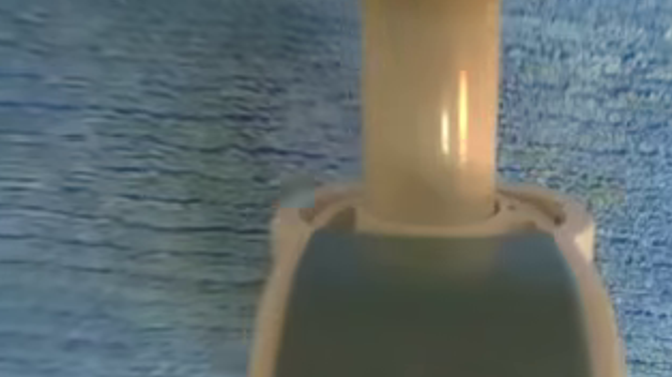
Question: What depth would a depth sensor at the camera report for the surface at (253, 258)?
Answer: That's 18 centimeters.

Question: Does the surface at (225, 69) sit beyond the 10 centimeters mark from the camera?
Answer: Yes

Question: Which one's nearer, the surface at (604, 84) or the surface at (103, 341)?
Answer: Should be the surface at (604, 84).

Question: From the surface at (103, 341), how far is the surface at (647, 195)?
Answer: It's about 15 centimeters.

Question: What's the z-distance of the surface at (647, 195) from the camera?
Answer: The depth is 17 centimeters.

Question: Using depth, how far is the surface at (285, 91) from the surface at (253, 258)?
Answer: Close to 4 centimeters.

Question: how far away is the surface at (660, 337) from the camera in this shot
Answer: About 18 centimeters.

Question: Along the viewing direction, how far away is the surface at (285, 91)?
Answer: That's 17 centimeters.

